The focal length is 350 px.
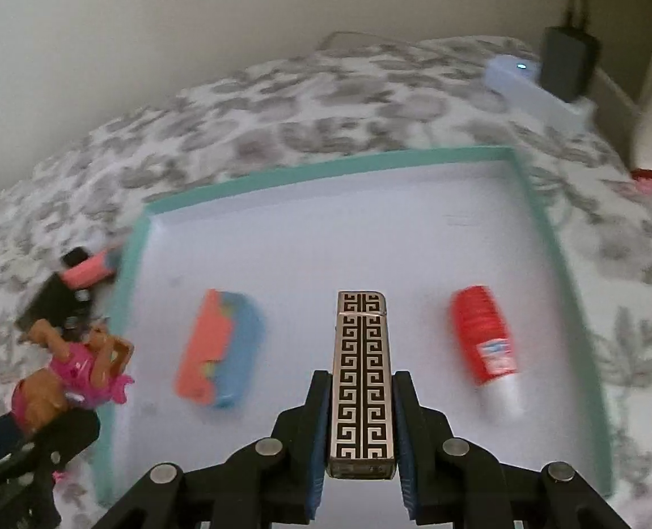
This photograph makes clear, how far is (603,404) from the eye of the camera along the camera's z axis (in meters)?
0.121

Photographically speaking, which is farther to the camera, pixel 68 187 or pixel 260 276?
pixel 68 187

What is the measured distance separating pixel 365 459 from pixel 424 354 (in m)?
0.112

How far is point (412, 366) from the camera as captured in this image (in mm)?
183

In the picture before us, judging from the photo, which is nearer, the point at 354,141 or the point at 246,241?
the point at 246,241

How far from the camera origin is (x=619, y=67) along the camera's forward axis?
0.263m

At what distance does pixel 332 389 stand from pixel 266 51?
49.9 cm

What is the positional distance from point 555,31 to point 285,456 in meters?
0.339

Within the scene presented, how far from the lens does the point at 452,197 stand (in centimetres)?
23.6

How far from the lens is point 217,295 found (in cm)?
21.0

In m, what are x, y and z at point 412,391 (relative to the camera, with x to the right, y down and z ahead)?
(0.026, 0.038, 0.097)

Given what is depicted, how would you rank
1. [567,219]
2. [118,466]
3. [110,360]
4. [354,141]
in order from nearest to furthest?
1. [110,360]
2. [118,466]
3. [567,219]
4. [354,141]

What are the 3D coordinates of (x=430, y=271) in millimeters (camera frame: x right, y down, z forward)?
(64, 4, 211)

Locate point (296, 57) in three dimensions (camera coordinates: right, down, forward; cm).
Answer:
(-4.6, -28.4, 41.8)

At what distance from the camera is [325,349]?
20.0cm

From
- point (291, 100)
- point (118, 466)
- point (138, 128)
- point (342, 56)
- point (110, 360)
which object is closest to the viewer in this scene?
point (110, 360)

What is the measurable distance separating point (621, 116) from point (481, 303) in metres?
0.351

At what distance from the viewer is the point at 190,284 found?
0.814 ft

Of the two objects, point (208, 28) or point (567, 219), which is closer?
point (567, 219)

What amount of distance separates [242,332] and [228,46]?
44.6 centimetres

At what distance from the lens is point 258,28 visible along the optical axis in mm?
413

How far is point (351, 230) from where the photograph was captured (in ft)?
0.786

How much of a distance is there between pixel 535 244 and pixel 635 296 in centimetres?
8.6
